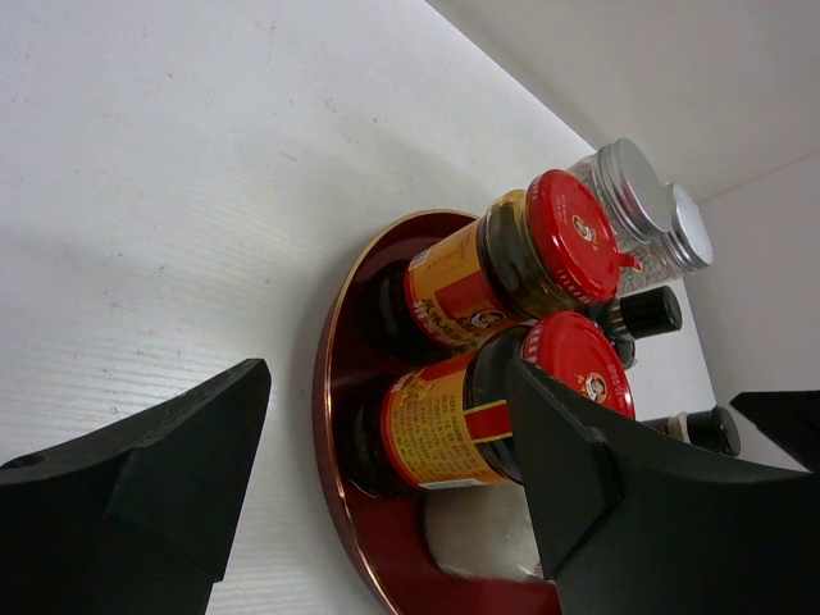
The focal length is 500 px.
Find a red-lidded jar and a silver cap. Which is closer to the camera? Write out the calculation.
Red-lidded jar: pixel (433, 432), depth ≈ 20.7 cm
Silver cap: pixel (687, 242), depth ≈ 29.5 cm
Comparison: 20.7 < 29.5
Closer: red-lidded jar
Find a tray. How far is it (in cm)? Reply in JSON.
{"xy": [379, 531], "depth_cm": 26.4}
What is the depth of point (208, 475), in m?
0.103
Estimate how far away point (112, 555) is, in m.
0.068
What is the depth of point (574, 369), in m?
0.183
